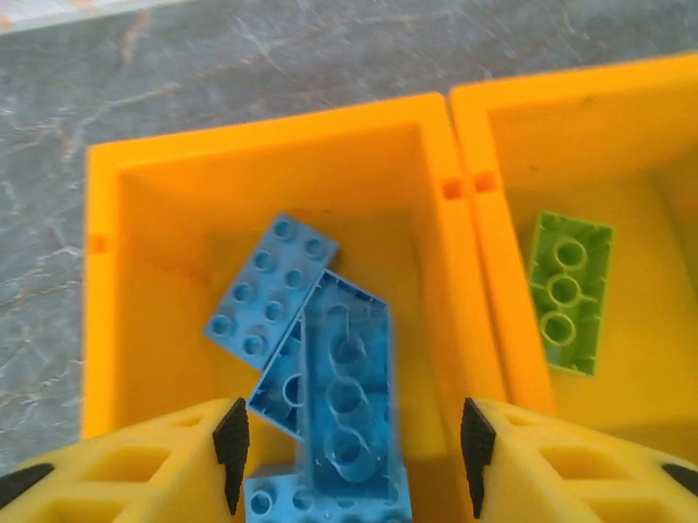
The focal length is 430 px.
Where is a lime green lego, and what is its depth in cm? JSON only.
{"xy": [567, 289], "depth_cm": 17.5}
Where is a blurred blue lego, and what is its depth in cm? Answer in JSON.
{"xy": [349, 381], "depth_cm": 14.9}
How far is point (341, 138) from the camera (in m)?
0.139
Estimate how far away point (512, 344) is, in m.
0.116
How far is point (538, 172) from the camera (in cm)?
18.2
